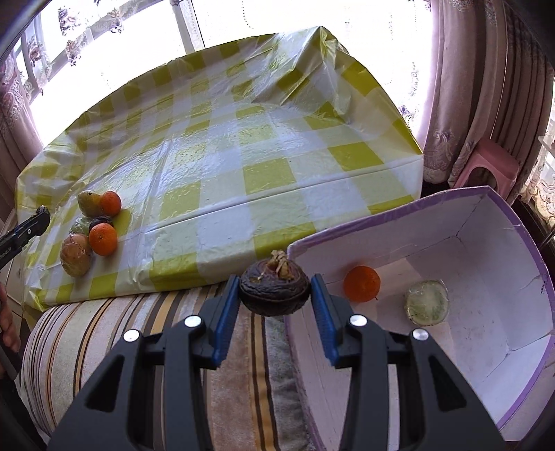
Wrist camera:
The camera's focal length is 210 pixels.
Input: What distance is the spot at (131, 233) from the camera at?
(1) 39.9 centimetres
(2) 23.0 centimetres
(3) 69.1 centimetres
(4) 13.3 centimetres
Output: (2)
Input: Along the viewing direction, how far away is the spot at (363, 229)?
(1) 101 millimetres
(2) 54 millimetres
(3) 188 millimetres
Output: (3)
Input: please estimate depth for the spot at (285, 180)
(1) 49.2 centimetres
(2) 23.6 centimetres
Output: (2)
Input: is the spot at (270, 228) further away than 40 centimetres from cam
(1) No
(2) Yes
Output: (1)
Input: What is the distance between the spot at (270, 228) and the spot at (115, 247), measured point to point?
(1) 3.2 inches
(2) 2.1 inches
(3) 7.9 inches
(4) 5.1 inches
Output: (3)
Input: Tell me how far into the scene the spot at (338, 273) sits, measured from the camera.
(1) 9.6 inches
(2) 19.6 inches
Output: (1)
